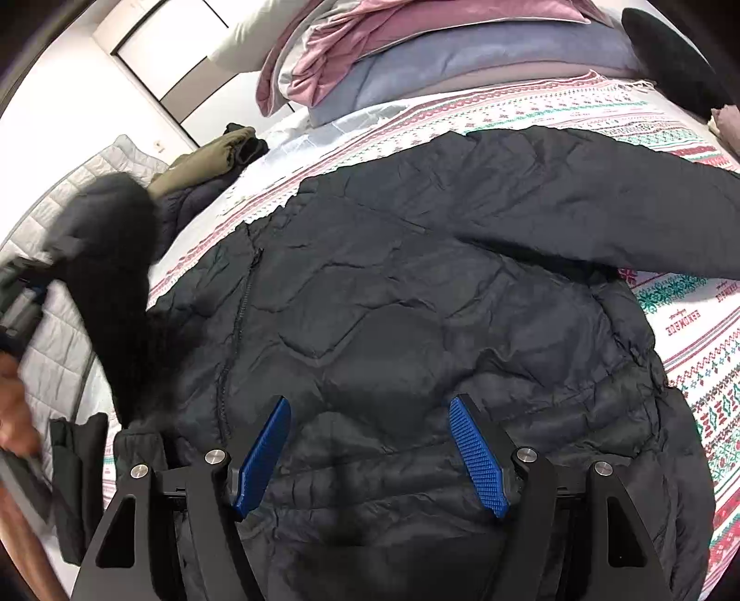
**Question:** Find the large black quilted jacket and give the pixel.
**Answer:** 416,296

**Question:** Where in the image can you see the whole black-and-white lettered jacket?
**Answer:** No whole black-and-white lettered jacket in view, so I can't say.

